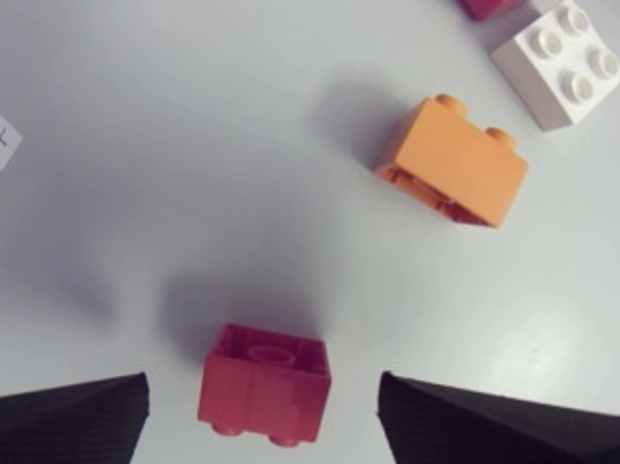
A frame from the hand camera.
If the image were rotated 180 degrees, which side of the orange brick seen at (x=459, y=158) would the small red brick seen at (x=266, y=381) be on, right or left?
Right.
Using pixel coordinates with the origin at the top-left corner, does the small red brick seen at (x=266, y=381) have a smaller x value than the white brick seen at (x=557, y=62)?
Yes.
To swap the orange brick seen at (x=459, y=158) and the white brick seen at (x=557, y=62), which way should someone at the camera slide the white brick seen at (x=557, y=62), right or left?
Left.
